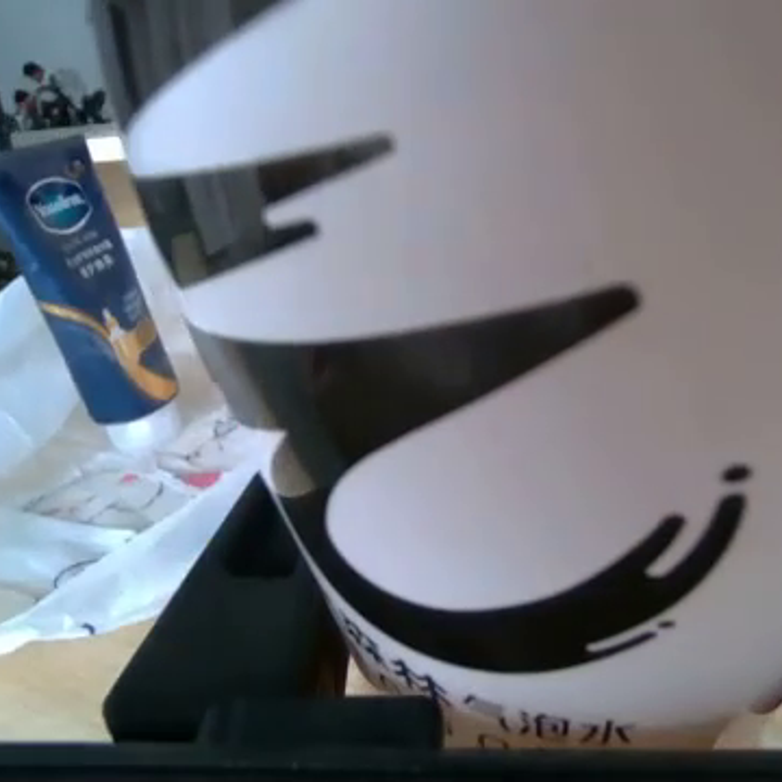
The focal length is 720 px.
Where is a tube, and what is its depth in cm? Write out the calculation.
Position in the image: (87, 272)
Edge pixels: (26, 146), (144, 450)
Apparent span = sqrt((144 - 26)**2 + (450 - 146)**2) = 326 px
Physical span ~ 19.3 cm
Depth = focal length * physical span / apparent span = 720 * 19.3 / 326 = 42.6 cm
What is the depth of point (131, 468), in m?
0.453
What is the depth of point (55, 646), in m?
0.315
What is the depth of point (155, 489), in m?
0.426
